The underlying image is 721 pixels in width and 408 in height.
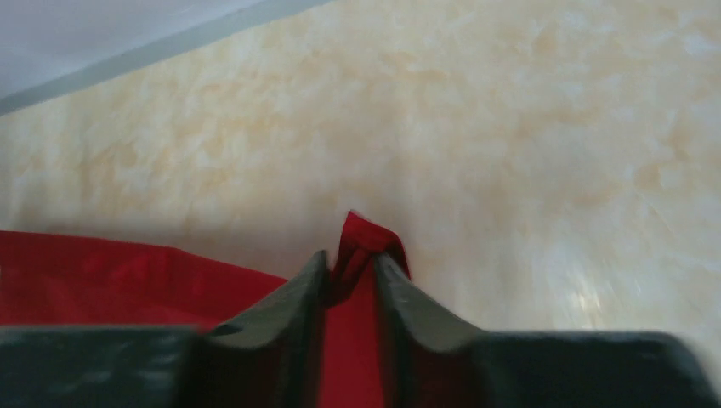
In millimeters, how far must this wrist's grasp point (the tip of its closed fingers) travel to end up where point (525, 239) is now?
138

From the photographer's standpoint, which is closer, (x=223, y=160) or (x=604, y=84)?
(x=604, y=84)

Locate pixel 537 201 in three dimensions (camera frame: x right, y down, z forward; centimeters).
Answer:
(11.3, -0.4, 23.4)

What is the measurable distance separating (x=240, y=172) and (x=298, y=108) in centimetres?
7.1

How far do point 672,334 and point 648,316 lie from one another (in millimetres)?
14

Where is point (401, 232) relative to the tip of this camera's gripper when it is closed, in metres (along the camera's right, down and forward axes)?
(0.033, -0.002, 0.109)

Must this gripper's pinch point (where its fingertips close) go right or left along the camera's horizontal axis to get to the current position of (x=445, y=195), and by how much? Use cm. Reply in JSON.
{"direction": "right", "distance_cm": 6.2}

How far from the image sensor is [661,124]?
0.217m

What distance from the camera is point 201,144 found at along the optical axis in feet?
1.050

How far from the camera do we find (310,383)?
9.9 cm

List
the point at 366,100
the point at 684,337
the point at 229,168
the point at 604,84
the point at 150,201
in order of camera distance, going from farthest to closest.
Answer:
the point at 150,201 > the point at 229,168 > the point at 366,100 > the point at 604,84 > the point at 684,337

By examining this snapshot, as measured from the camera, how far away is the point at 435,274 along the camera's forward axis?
0.248 meters

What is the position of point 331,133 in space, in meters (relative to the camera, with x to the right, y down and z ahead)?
(-0.023, -0.056, 0.283)

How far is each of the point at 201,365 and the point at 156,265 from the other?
0.313 metres

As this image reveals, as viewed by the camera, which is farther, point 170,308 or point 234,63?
point 234,63

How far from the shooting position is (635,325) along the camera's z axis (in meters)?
0.211

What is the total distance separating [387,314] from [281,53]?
0.269 metres

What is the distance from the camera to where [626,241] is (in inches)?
8.53

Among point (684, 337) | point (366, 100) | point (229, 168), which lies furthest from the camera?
point (229, 168)

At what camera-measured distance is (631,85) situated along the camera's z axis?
224 millimetres

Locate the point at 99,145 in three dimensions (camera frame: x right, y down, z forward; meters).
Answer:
(-0.258, -0.060, 0.358)

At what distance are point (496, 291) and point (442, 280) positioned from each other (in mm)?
34

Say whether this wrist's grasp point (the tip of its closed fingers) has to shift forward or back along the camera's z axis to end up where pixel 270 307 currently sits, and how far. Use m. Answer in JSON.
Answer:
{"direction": "back", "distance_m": 0.061}

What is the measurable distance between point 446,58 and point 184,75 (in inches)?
9.22

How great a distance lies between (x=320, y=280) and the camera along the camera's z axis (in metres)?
0.116

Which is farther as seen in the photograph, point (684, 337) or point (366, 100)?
point (366, 100)

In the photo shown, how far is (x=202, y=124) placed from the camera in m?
0.321
